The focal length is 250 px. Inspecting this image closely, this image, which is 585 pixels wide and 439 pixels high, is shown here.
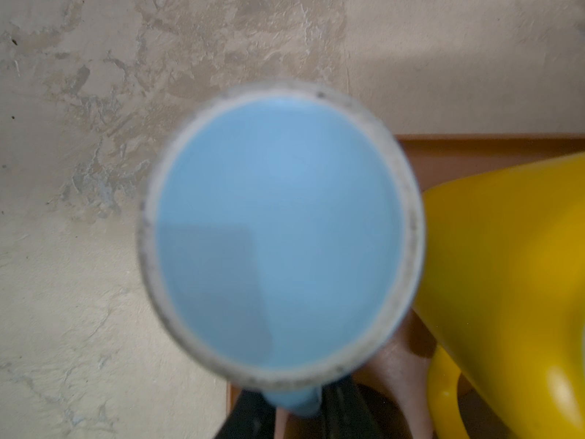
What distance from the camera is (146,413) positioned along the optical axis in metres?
0.182

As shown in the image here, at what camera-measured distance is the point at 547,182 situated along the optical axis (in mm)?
56

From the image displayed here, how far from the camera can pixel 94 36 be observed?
177 millimetres

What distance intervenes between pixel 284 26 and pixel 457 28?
0.105 meters

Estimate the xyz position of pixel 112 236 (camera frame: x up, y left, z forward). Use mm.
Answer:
(-11, 128, 181)

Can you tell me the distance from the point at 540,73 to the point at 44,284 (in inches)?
13.91

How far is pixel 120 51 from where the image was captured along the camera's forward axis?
174mm

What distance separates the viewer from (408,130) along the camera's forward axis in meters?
0.144

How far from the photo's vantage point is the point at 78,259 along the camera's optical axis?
7.32 inches

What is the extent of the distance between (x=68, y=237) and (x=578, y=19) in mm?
348

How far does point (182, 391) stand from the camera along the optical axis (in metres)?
0.176

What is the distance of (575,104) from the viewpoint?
129 mm

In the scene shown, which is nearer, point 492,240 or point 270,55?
point 492,240

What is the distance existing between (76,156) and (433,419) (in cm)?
26.8

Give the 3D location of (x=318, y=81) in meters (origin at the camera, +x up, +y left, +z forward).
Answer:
(0.081, -0.017, 0.152)
